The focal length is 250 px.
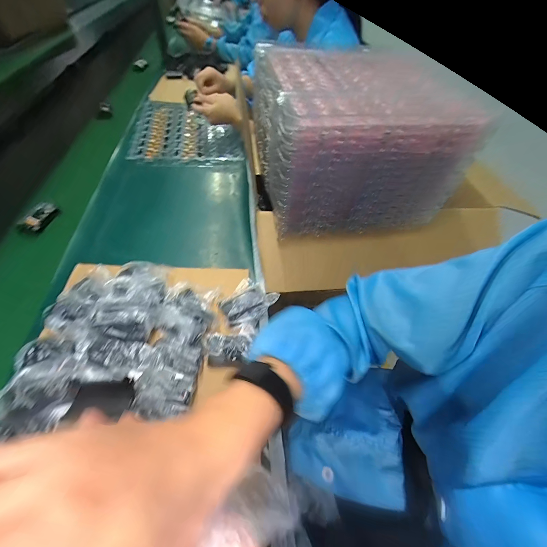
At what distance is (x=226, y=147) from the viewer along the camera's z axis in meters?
0.737

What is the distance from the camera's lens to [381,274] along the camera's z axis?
32.2 centimetres

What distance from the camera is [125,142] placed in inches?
26.91

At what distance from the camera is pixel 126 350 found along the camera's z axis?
0.347 metres

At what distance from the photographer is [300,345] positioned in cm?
23.9

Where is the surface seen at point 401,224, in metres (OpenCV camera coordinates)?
(0.244, -0.094, 0.479)

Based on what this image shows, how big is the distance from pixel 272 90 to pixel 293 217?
192 millimetres

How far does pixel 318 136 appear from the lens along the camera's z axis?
0.323m

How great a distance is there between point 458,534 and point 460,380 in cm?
14.5

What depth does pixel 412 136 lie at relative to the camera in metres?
0.348

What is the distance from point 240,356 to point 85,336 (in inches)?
8.41

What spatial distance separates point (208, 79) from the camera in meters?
0.744

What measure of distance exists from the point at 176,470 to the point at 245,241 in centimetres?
42.6

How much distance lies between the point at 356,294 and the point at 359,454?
27.1cm

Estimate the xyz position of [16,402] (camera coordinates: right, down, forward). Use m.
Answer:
(-0.305, 0.152, 0.297)

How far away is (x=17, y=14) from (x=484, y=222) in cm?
208.8

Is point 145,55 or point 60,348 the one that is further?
point 145,55

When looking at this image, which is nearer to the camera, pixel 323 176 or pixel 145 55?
pixel 323 176

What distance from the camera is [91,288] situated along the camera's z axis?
387mm

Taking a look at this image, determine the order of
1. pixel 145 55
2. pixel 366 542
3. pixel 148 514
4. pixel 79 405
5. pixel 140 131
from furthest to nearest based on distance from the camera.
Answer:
pixel 145 55
pixel 140 131
pixel 366 542
pixel 79 405
pixel 148 514

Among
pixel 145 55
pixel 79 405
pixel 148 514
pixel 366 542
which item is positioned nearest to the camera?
pixel 148 514

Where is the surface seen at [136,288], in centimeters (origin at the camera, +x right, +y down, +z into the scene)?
(-20.0, 2.2, 36.6)
